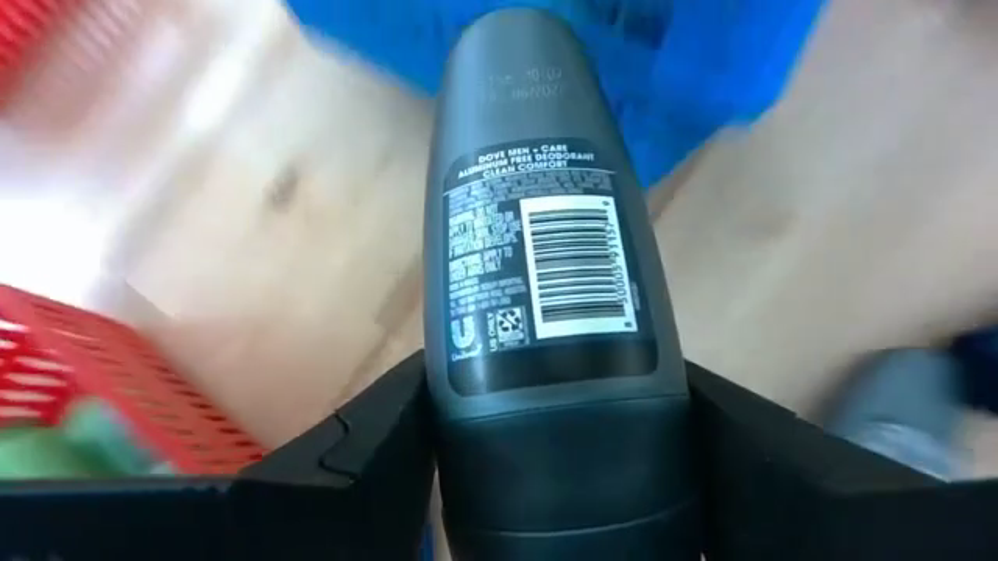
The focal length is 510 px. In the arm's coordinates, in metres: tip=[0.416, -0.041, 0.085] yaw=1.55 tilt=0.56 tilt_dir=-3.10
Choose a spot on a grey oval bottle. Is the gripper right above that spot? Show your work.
Grey oval bottle: pixel (545, 234)
Spot straight below the gripper: (550, 373)
Offset right in the image ~ -0.001 m
Offset up in the image ~ 0.021 m
Image right, in the arm's axes = (cos(yaw), sin(yaw)) = (cos(1.55), sin(1.55)) = (0.021, 1.000)
Image up, in the arm's axes = (-sin(yaw), cos(yaw)) = (-1.000, 0.021)
Move = offset right * image right + offset up * image up = -0.001 * (0.021, 1.000) + 0.021 * (-1.000, 0.021) = (-0.021, -0.001) m
Goal = tip + move = (0.416, -0.041) + (-0.021, -0.001) = (0.395, -0.042) m
Length of the move = sqrt((-0.021)**2 + (-0.001)**2) = 0.021 m
Lined up (within 0.02 m)? 0.021 >= 0.02, so no
